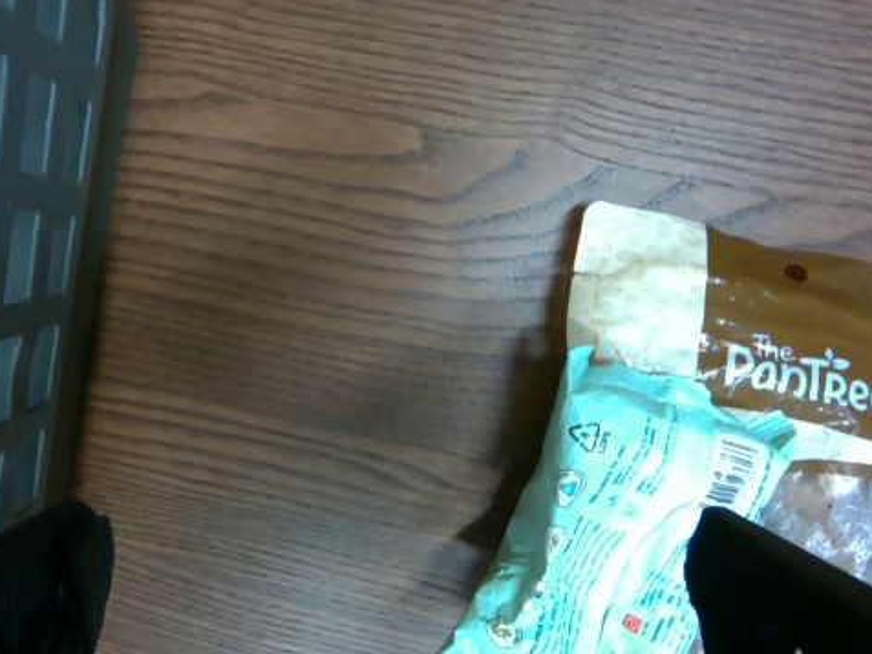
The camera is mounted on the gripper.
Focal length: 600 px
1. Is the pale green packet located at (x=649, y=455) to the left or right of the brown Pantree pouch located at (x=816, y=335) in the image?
left
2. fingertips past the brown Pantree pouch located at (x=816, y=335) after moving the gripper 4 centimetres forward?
No.
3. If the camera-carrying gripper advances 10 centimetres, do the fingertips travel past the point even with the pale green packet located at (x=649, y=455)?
Yes.
